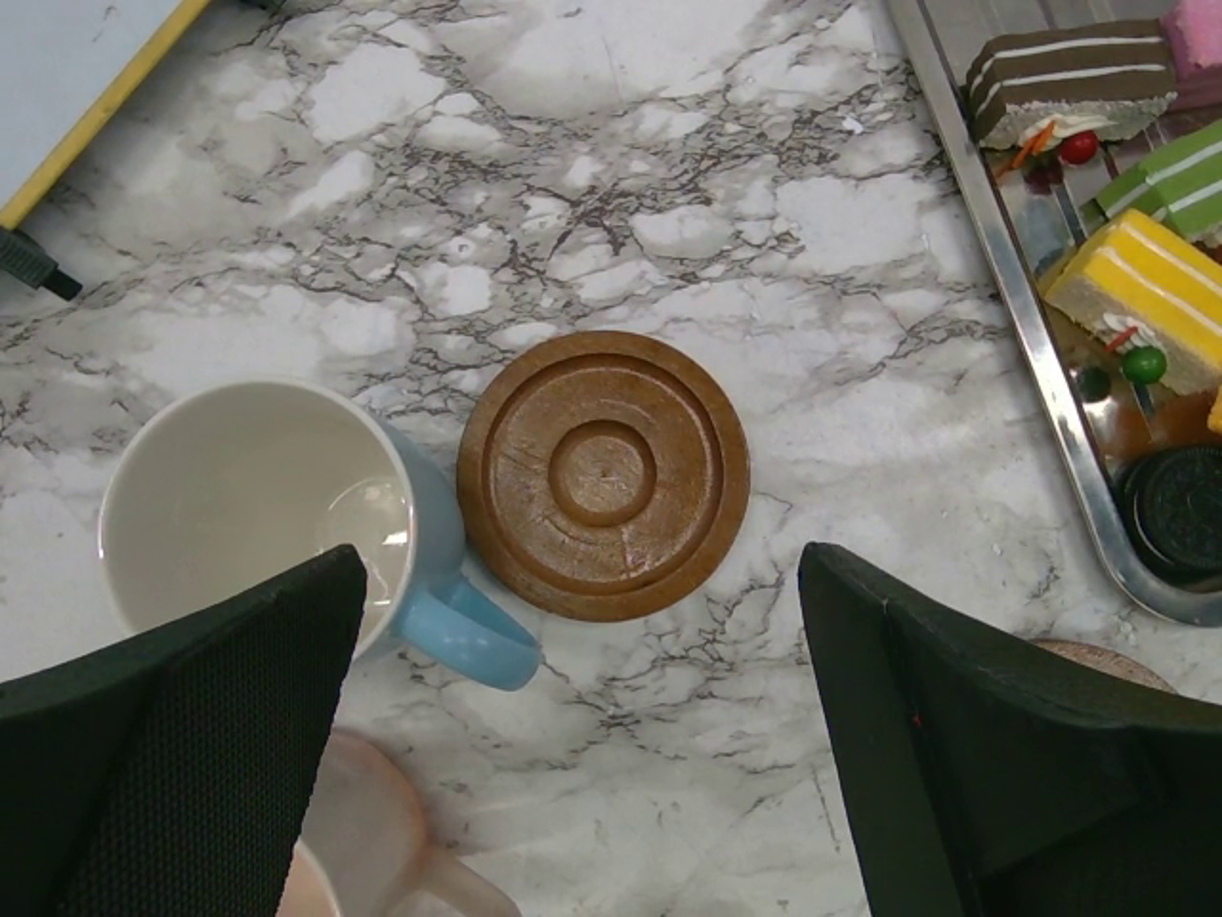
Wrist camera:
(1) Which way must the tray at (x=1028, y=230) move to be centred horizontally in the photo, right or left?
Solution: Left
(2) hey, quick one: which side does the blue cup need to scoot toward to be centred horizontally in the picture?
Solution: Right
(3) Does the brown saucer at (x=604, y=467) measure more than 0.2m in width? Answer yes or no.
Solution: No
